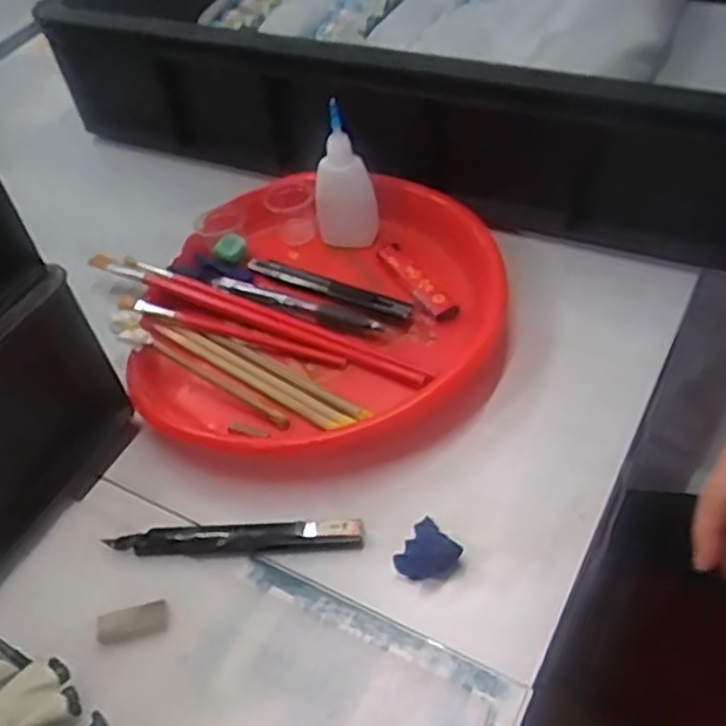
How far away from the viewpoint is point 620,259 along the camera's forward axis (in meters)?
0.519

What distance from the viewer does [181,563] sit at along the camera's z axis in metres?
0.406

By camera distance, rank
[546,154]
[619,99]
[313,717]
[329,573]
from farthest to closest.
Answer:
[546,154] > [619,99] > [329,573] > [313,717]

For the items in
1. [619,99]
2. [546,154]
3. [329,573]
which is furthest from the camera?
[546,154]

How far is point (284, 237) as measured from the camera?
1.904ft

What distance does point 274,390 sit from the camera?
1.571ft

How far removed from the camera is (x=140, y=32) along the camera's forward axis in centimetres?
58.8

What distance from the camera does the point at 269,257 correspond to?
56.6 centimetres

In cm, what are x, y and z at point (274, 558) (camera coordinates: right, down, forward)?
(-4.7, 10.4, 40.7)

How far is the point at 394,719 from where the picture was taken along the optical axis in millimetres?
347

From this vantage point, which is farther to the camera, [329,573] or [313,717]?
[329,573]

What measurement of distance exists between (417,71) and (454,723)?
15.09 inches

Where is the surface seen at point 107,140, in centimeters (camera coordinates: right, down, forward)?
(-23.8, -20.7, 71.2)

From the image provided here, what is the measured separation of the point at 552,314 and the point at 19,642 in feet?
1.161

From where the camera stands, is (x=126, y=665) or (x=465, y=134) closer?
(x=126, y=665)

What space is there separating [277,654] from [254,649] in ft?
0.039

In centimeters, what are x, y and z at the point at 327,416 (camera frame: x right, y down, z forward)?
(-2.2, 3.2, 46.0)

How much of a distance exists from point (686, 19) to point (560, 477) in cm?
50.5

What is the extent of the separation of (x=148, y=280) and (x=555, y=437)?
0.303m

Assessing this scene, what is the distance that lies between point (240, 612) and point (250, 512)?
2.29 inches

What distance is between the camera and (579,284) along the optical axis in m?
0.504

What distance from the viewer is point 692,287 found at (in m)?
0.501

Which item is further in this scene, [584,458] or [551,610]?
[584,458]
